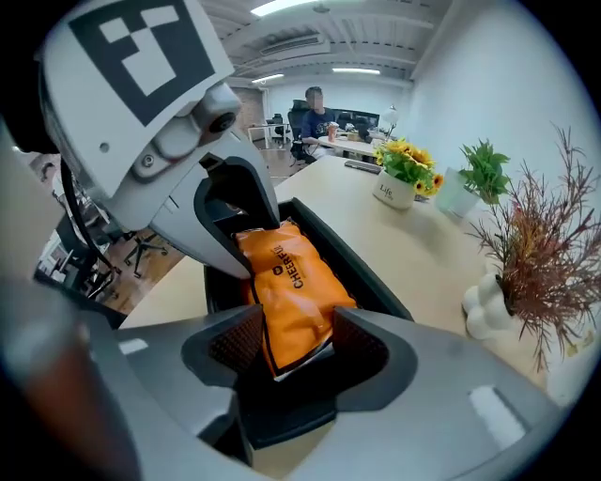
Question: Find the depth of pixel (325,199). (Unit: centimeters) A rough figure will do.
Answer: Depth: 39 centimeters.

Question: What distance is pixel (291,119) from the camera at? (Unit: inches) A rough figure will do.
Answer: Depth: 70 inches.

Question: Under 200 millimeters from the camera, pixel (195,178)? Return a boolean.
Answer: True

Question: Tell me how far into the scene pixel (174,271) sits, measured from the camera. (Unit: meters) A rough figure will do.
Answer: 0.21 meters, roughly.

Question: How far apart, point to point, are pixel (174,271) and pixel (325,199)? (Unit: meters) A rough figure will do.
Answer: About 0.40 meters.

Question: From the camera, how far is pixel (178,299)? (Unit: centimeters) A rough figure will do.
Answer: The depth is 18 centimeters.

